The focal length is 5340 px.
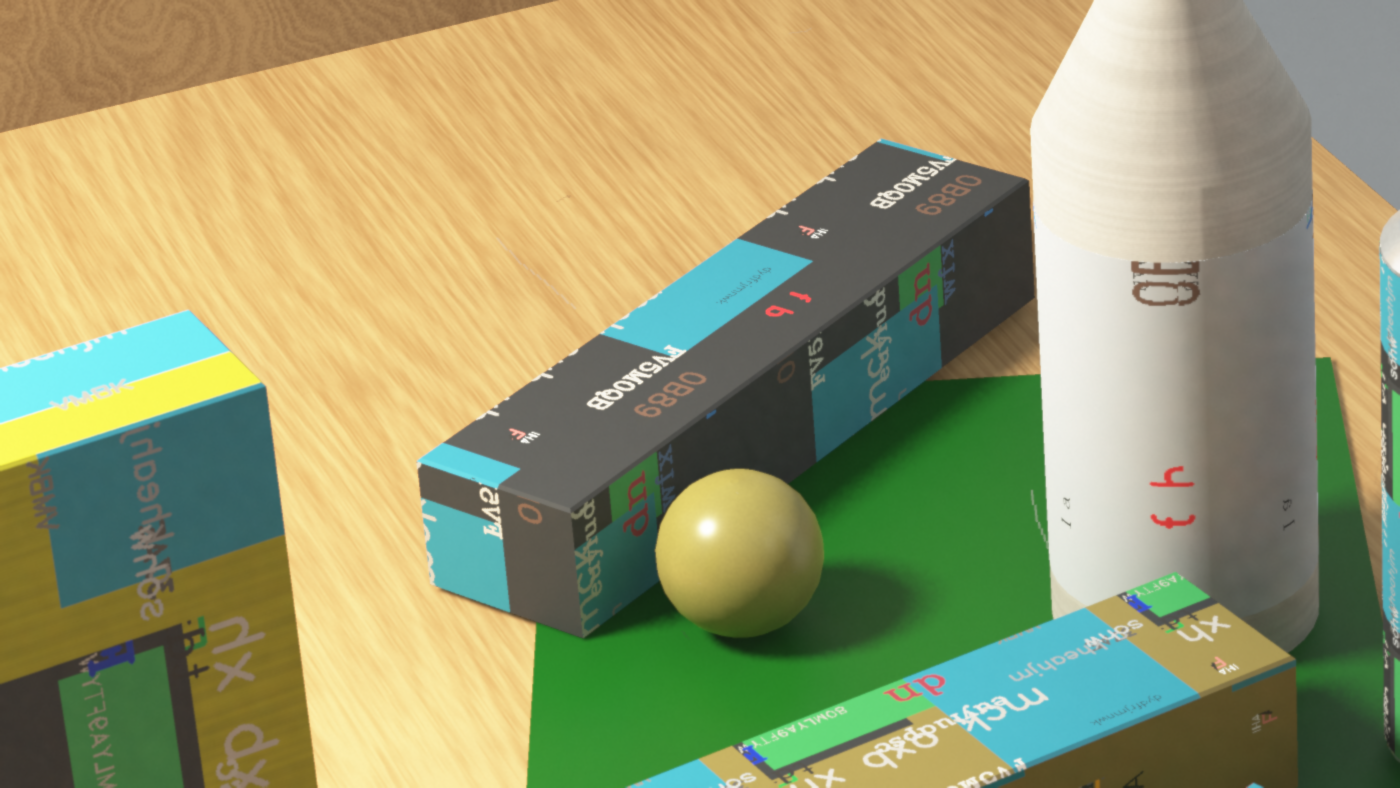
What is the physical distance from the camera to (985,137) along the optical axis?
1489mm

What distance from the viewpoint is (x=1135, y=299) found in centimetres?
119.4

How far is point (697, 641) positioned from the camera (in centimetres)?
127.1

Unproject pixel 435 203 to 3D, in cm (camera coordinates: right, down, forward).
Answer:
(-7.3, -5.3, 147.9)

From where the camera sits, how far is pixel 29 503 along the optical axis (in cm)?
103.7

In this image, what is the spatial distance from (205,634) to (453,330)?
0.352 meters

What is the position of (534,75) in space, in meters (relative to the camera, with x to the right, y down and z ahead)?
(-0.048, -0.092, 1.543)

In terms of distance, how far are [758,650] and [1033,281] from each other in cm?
17.8

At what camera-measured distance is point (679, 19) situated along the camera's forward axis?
1568 millimetres

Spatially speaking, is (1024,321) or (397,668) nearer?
(397,668)

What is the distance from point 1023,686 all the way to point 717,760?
0.071 metres

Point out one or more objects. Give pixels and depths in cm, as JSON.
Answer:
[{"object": "ball", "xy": [739, 553], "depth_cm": 124.6}]

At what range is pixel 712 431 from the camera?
1297 millimetres

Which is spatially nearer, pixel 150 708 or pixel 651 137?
pixel 150 708

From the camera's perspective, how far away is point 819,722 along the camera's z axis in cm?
117.3

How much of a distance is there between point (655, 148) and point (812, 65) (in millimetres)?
64

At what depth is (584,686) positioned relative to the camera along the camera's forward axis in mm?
1258

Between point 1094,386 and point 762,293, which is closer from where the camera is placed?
point 1094,386
